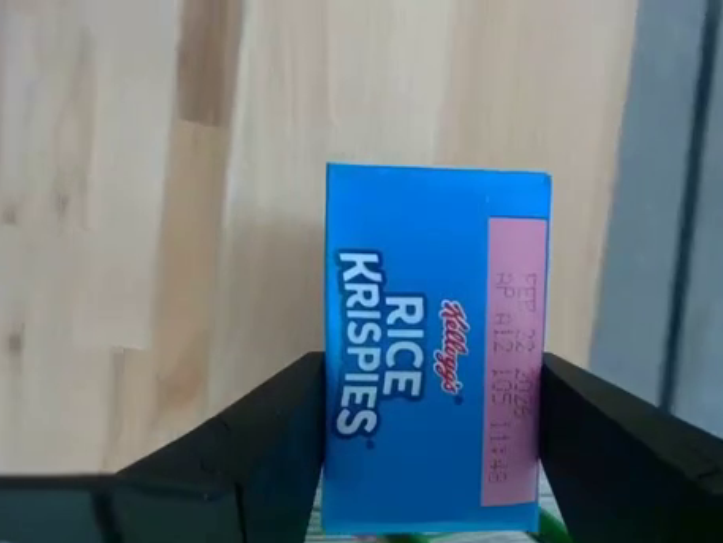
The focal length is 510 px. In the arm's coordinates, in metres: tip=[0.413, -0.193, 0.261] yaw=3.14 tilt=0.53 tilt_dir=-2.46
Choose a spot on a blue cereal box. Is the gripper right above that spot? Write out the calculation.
Blue cereal box: pixel (437, 231)
Where the gripper would land: (432, 375)
Error right in the image: about -0.005 m
Error up in the image: about 0.030 m
Image right, in the arm's axes = (cos(yaw), sin(yaw)) = (cos(3.14), sin(3.14)) = (-1.000, 0.002)
Image up, in the arm's axes = (-sin(yaw), cos(yaw)) = (-0.002, -1.000)
Move = error right * image right + error up * image up = -0.005 * (-1.000, 0.002) + 0.030 * (-0.002, -1.000) = (0.005, -0.030) m
Goal = tip + move = (0.413, -0.193) + (0.005, -0.030) = (0.418, -0.223) m
Length of the move = sqrt(0.005^2 + (-0.030)^2) = 0.030 m
Lined up (within 0.02 m)? 0.030 >= 0.02, so no
